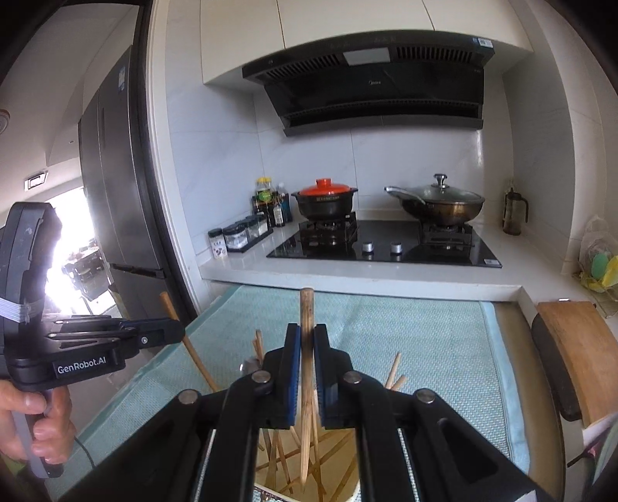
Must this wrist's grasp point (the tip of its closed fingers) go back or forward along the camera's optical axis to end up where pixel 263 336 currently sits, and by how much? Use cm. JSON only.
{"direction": "forward", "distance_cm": 40.1}

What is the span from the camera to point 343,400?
7.4cm

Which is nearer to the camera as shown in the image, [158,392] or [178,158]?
[158,392]

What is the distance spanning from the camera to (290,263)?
0.734m

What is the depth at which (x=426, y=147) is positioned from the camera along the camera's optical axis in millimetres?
852

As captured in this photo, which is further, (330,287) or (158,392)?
(330,287)

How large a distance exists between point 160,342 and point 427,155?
3.657 feet

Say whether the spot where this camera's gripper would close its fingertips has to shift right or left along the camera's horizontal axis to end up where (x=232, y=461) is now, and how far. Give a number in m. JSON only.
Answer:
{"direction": "left", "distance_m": 0.020}

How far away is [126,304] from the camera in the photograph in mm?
1315

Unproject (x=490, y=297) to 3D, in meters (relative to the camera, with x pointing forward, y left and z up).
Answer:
(0.466, -0.472, -0.078)

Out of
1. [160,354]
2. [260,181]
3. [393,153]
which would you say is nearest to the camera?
[160,354]

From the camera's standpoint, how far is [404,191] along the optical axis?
0.517m

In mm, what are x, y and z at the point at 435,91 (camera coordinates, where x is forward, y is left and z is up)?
(608, -489, 664)

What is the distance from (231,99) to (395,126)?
763 millimetres

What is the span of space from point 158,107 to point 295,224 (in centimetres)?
81.4

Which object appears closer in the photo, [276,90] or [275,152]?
[276,90]

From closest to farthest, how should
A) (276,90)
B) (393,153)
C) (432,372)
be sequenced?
(432,372), (276,90), (393,153)

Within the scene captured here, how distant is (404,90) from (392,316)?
0.814 meters

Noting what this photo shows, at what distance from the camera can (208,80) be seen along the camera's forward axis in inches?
26.69

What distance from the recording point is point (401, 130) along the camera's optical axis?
0.863 m

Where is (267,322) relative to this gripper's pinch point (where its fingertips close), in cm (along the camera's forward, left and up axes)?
(44.6, 9.6, -10.0)

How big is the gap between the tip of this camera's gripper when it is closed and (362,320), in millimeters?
428

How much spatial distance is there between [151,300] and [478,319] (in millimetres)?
1334

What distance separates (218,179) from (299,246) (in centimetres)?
44.6

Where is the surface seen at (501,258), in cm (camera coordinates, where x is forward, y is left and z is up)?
(55.3, -61.3, 2.8)

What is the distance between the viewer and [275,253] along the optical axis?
81.3cm

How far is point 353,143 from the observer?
38.20 inches
